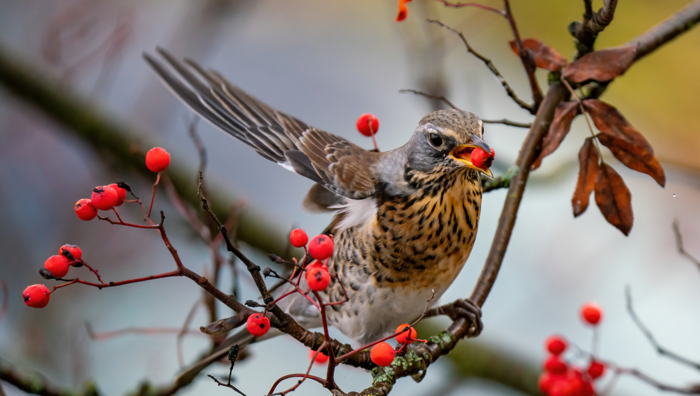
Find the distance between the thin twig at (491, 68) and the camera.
About 413 mm
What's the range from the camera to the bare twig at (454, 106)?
About 420 mm
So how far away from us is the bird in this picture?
About 453 mm
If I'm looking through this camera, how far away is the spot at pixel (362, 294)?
About 460 mm
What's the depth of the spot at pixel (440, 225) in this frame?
About 441 mm
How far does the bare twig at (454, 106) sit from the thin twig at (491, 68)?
About 26 mm
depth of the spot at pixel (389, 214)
About 445 mm
